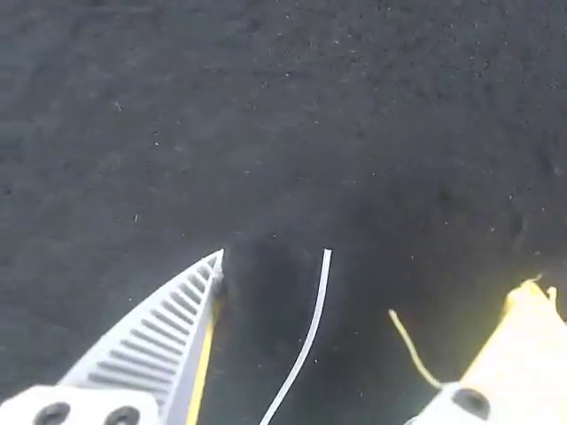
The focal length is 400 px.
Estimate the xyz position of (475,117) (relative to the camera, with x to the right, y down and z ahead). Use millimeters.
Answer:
(98, -44, 198)

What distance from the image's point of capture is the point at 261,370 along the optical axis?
185 millimetres

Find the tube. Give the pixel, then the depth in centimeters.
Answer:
(310, 332), 18.9 centimeters

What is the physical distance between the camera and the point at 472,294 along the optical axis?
0.206 m

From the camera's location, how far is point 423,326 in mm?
202

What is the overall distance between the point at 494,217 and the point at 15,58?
22.5cm

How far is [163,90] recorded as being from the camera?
16.5 cm

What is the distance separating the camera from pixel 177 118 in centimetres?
16.7

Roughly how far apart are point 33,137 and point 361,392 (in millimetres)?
184

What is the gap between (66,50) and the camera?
156 millimetres

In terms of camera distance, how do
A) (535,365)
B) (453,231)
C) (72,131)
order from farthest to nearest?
(453,231)
(72,131)
(535,365)

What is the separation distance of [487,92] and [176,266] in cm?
17.0

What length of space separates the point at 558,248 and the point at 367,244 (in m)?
0.111

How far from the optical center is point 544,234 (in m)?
0.213

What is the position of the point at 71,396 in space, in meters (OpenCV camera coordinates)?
(-0.036, 0.034, 0.072)

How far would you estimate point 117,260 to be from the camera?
16.7 centimetres

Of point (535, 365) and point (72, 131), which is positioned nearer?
point (535, 365)

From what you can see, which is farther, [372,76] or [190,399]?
[372,76]
